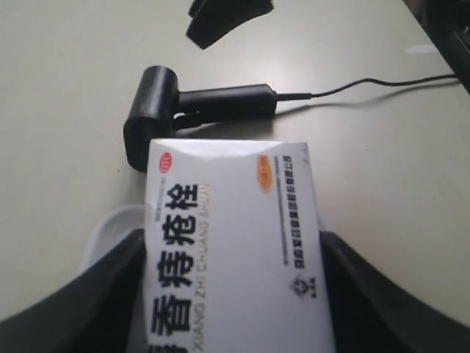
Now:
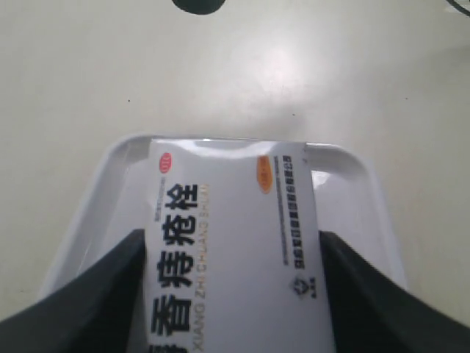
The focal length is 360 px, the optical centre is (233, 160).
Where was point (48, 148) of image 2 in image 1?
[44, 230]
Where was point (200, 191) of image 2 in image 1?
moved
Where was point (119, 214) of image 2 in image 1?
hidden
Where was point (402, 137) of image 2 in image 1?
[360, 190]
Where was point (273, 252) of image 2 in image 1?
moved
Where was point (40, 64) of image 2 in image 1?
[32, 141]
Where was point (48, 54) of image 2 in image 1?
[39, 130]
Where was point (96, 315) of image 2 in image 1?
on the gripper
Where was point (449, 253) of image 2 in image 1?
hidden
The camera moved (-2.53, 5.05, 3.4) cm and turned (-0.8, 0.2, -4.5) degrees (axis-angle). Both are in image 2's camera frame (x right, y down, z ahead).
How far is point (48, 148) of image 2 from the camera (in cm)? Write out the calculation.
In image 1: (44, 230)
Lens distortion: small
Corrected for the turn = (44, 230) rotated by (0.8, -0.2, 4.5) degrees = (38, 210)
Disparity in y = 210 - 148 = 62 px
Pixels from centre = 210 - 160 = 50 px
Depth = (focal length * move down - pixels from centre * move ahead) / disparity = (360 * 5.05 - 50 * 3.4) / 62 = (1818 - 170) / 62 = 1648 / 62 = 26.6 cm
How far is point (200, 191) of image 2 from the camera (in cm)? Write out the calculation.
In image 1: it moved, so can't triangulate
Estimated depth: about 10.7 cm
